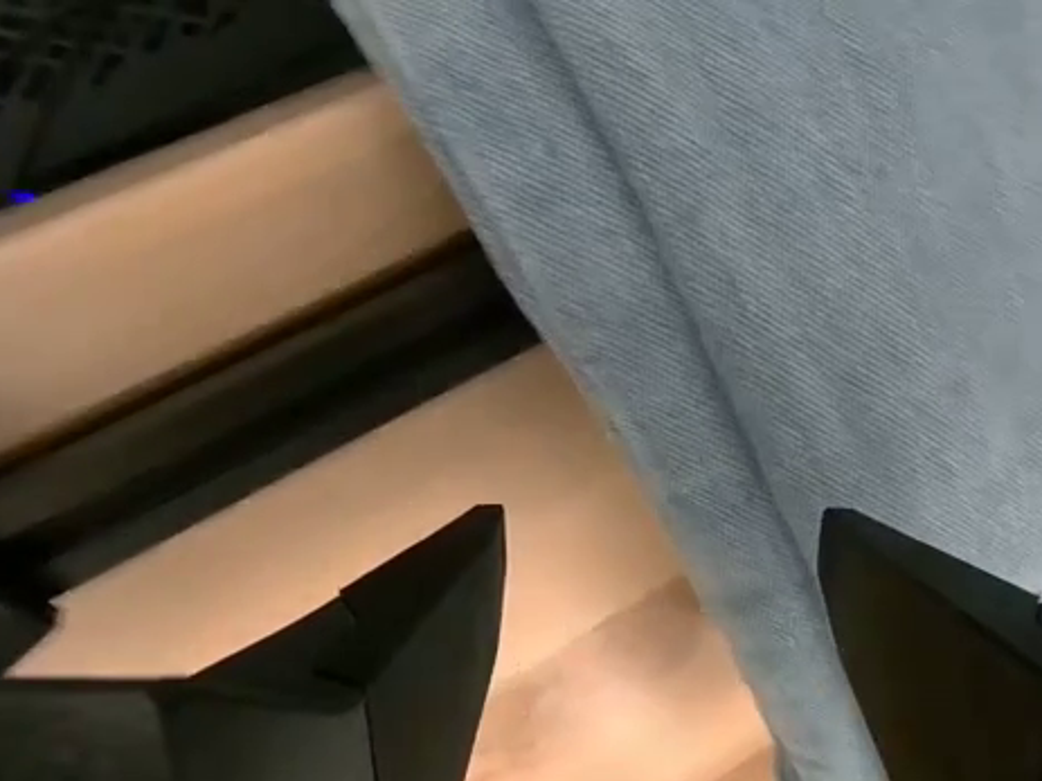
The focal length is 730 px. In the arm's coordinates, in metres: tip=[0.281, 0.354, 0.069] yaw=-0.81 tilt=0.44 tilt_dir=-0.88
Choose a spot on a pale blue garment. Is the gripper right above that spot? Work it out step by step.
Pale blue garment: pixel (894, 232)
Where the gripper would land: (625, 499)
Error right in the image ~ 0.038 m
Error up in the image ~ 0.043 m
Image right, in the arm's axes = (cos(yaw), sin(yaw)) = (cos(-0.81), sin(-0.81)) = (0.689, -0.724)
Image up, in the arm's axes = (-sin(yaw), cos(yaw)) = (0.724, 0.689)
Move = error right * image right + error up * image up = 0.038 * (0.689, -0.724) + 0.043 * (0.724, 0.689) = (0.057, 0.002) m
Goal = tip + move = (0.281, 0.354) + (0.057, 0.002) = (0.338, 0.356) m
Length of the move = sqrt(0.057**2 + 0.002**2) = 0.057 m
Lined up (within 0.02 m)? 0.057 >= 0.02, so no
